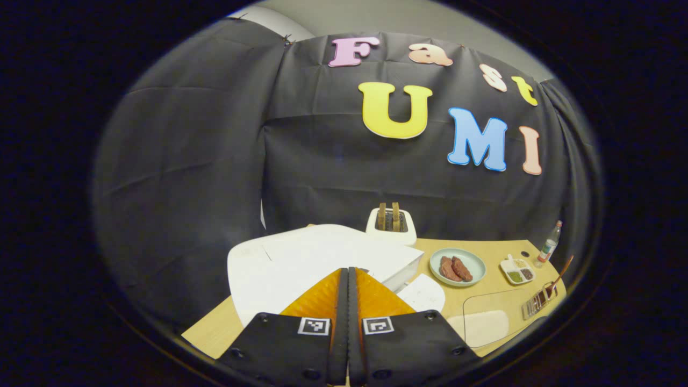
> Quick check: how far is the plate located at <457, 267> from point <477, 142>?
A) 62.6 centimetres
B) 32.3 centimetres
A) 62.6 centimetres
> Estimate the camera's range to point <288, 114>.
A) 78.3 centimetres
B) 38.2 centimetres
A) 78.3 centimetres
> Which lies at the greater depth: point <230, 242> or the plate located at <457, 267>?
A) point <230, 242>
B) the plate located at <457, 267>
A) point <230, 242>
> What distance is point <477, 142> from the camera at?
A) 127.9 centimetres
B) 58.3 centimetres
B) 58.3 centimetres
